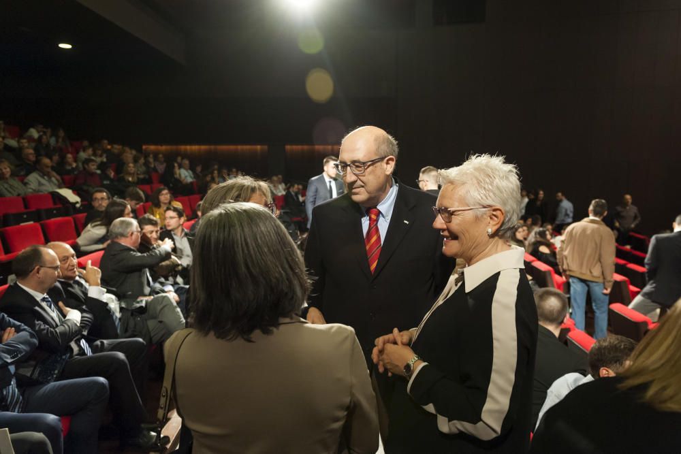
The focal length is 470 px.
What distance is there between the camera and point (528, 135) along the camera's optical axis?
438 inches

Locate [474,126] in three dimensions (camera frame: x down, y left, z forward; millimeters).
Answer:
(-2390, -3190, 11203)

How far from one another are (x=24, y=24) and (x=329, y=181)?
514 cm

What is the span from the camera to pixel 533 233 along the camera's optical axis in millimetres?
5961

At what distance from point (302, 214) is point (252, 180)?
288 inches

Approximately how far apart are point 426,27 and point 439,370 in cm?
1107

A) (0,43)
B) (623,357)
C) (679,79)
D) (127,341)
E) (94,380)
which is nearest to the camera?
(623,357)

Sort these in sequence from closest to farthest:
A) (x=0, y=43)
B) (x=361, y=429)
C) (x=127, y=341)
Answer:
(x=361, y=429), (x=127, y=341), (x=0, y=43)

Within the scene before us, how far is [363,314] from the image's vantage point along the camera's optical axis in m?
1.84

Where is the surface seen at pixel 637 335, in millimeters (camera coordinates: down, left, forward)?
(688, -1884, 3000)

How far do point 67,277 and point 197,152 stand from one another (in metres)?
11.0

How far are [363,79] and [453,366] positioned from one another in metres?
10.8

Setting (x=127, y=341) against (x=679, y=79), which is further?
(x=679, y=79)

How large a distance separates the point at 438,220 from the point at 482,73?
10.7 m

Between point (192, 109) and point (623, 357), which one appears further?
point (192, 109)

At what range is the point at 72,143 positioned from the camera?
10625 millimetres

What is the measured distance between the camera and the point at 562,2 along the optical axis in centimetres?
1059

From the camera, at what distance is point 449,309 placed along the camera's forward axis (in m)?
1.18

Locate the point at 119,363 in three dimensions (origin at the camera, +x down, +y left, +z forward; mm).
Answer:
(736, 1188, 2539)

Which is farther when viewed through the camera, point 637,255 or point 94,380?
point 637,255

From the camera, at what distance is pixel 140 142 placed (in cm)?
1212

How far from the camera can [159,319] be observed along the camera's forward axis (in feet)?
10.7

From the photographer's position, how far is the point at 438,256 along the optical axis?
6.12ft
